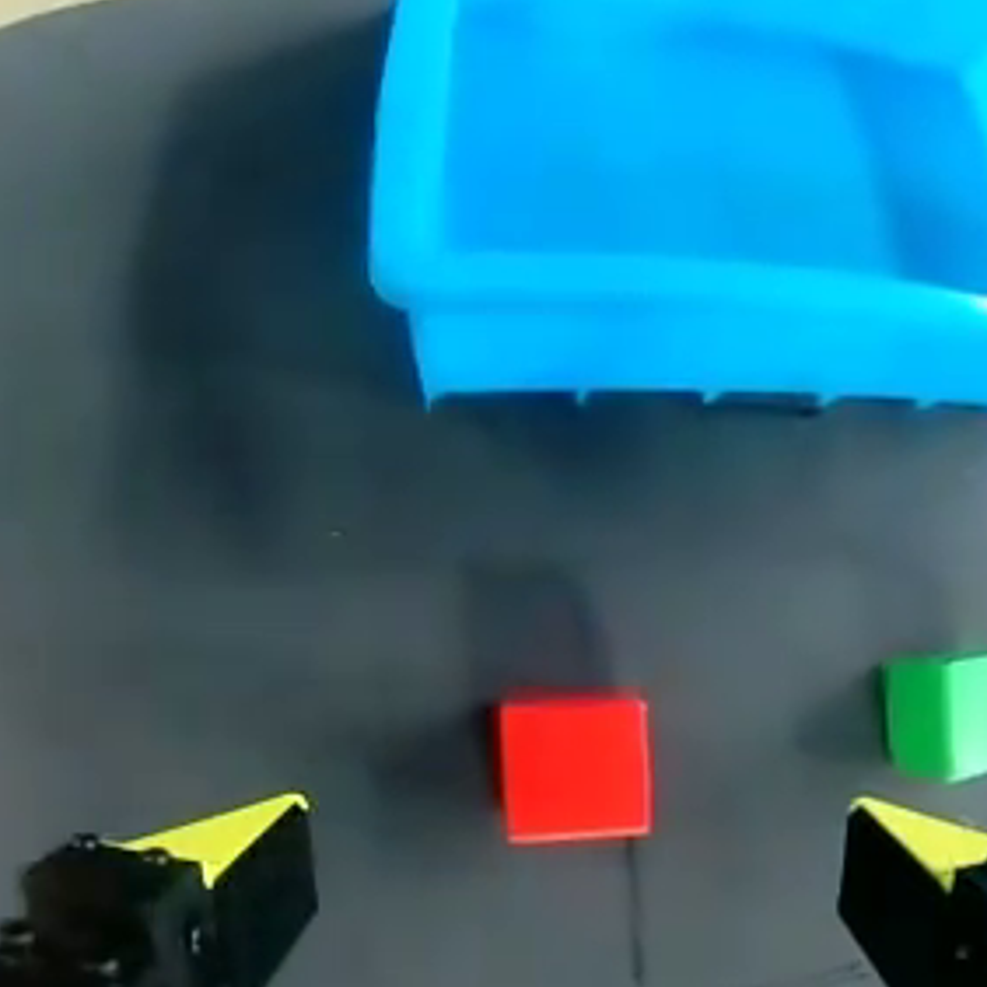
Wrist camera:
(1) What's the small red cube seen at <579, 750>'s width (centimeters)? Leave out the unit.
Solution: 3.0
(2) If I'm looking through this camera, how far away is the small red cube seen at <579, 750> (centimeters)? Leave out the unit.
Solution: 14.7
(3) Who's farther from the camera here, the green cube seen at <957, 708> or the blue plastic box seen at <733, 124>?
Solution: blue plastic box
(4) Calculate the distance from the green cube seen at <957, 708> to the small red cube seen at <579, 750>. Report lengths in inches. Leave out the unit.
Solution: 3.6
